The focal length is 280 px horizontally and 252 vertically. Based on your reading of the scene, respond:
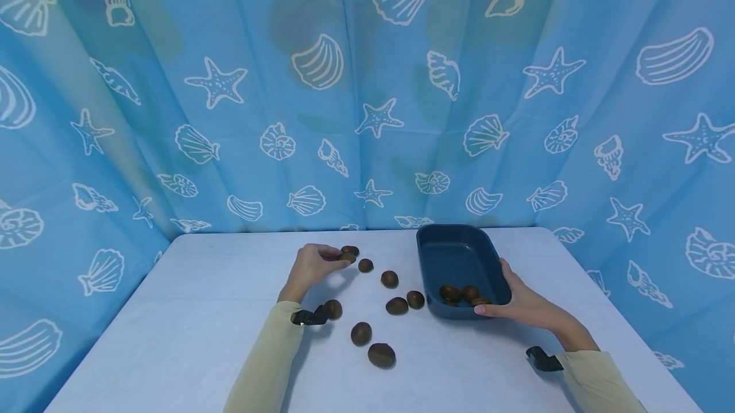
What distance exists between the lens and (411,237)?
0.756 metres

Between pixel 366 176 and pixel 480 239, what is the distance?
32.2cm

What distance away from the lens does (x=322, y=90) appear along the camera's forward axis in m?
0.531

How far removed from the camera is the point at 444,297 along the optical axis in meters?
0.576

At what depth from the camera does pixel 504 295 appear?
1.938 feet

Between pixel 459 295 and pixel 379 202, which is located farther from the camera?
pixel 379 202

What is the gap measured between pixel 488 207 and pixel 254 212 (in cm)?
59.1

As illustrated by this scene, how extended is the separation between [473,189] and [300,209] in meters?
0.433

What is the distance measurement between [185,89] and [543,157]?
2.445ft

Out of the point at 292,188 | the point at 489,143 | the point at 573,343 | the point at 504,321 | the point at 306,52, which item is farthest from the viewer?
the point at 292,188

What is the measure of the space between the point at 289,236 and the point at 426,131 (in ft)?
1.474

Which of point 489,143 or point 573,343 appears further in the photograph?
point 489,143

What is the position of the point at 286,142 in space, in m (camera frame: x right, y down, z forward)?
(-0.160, -0.154, 0.611)

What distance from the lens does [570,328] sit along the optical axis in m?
0.428

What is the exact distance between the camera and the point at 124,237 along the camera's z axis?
23.47 inches

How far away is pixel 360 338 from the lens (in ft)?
1.683

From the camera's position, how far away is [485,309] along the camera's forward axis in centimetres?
48.7

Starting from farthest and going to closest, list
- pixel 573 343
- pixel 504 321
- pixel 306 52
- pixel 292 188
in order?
pixel 292 188, pixel 504 321, pixel 306 52, pixel 573 343

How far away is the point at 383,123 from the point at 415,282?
38.5 cm

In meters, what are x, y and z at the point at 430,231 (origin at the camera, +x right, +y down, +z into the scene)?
(0.166, 0.064, 0.680)

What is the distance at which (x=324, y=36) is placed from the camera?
1.521ft

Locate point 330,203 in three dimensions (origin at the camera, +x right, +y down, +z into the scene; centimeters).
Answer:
(-7.9, -1.1, 72.2)

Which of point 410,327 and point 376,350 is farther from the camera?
point 410,327
